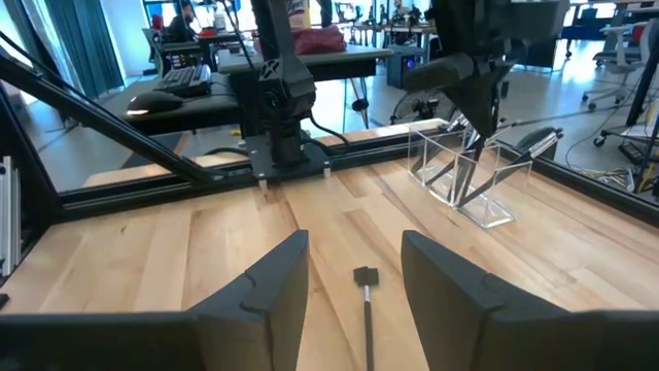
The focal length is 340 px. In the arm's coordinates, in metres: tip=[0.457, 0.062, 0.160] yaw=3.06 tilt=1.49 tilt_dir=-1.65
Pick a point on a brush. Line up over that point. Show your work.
Brush: at (367, 303)
Going straight down, the gripper lands: below the image
Offset right in the image ~ 0.015 m
Offset up in the image ~ 0.143 m
Image right, in the arm's axes = (cos(yaw), sin(yaw)) = (cos(3.06), sin(3.06)) = (-0.997, 0.082)
Image up, in the arm's axes = (-sin(yaw), cos(yaw)) = (-0.082, -0.997)
Move = offset right * image right + offset up * image up = 0.015 * (-0.997, 0.082) + 0.143 * (-0.082, -0.997) = (-0.027, -0.141) m
New position = tip + move = (0.457, 0.062) + (-0.027, -0.141) = (0.430, -0.079) m
Length of the move = sqrt((-0.027)**2 + (-0.141)**2) = 0.144 m
Lined up before moving (within 0.02 m)? 0.144 >= 0.02, so no
